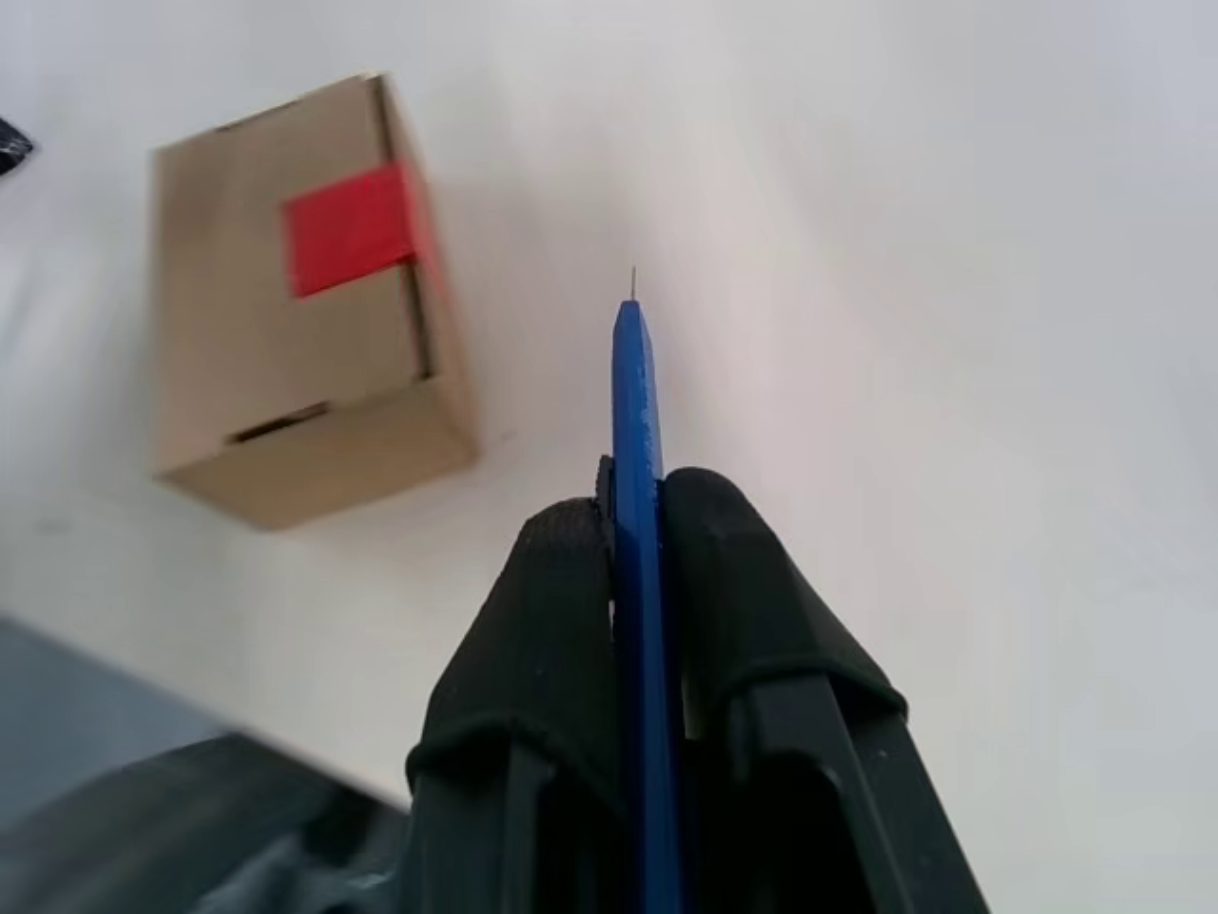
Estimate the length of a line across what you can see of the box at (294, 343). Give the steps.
Actual size ≈ 15.6 cm
Edges: (243, 121), (333, 509)
Apparent size = √((333 − 243)² + (509 − 121)²) = 398 px
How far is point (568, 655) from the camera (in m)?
0.06
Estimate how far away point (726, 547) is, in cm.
7.2
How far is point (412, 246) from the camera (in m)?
0.25
